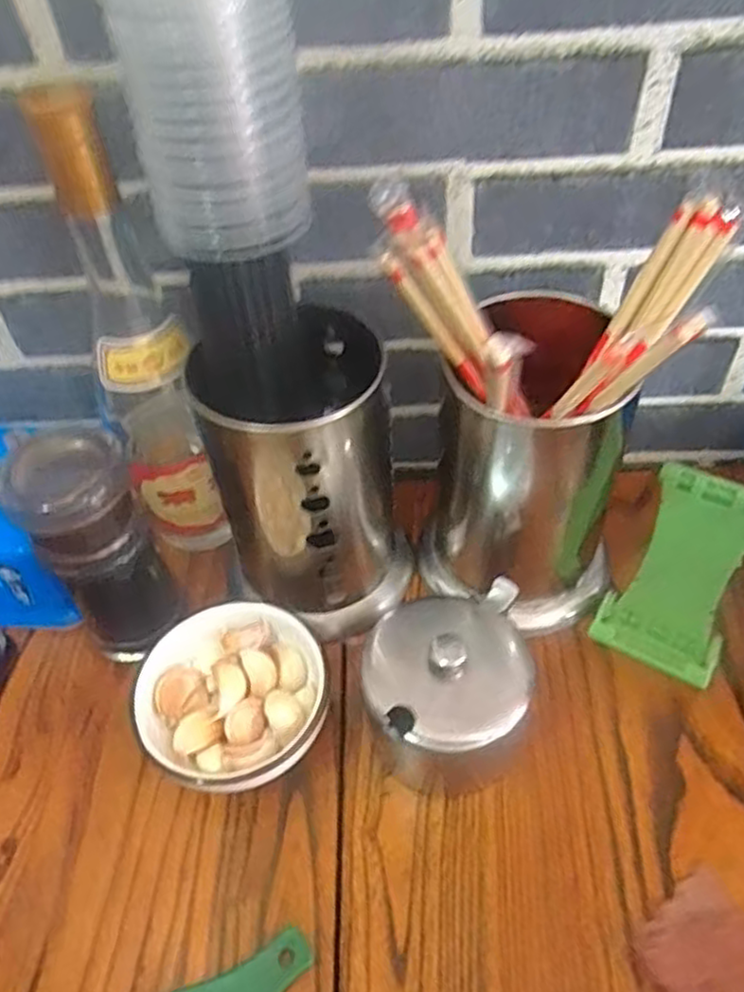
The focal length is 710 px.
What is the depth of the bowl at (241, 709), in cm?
37.6
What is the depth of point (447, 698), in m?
0.32
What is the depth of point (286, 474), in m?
0.36
